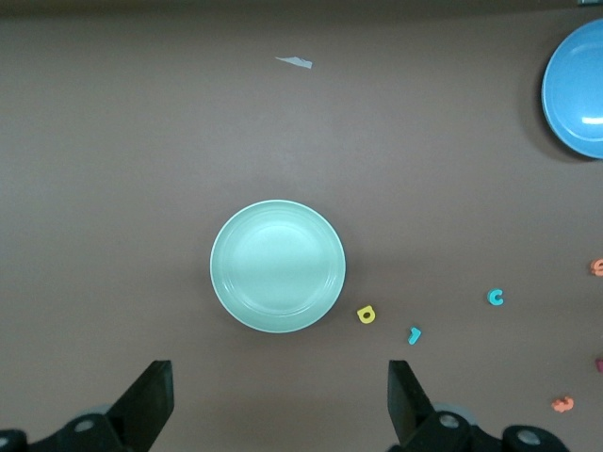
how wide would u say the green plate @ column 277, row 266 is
19.8 centimeters
